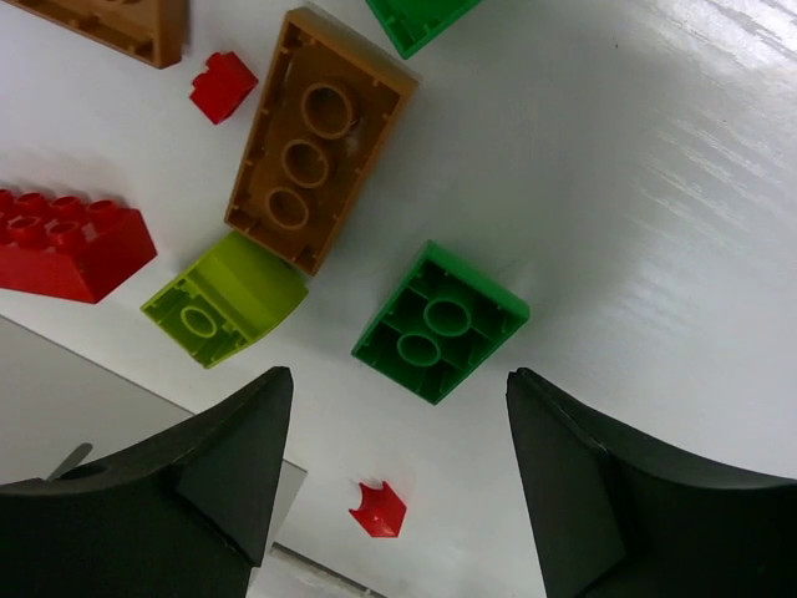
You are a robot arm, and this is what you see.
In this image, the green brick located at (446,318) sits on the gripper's right.
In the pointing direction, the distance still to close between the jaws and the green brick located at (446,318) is 0.2 inches.
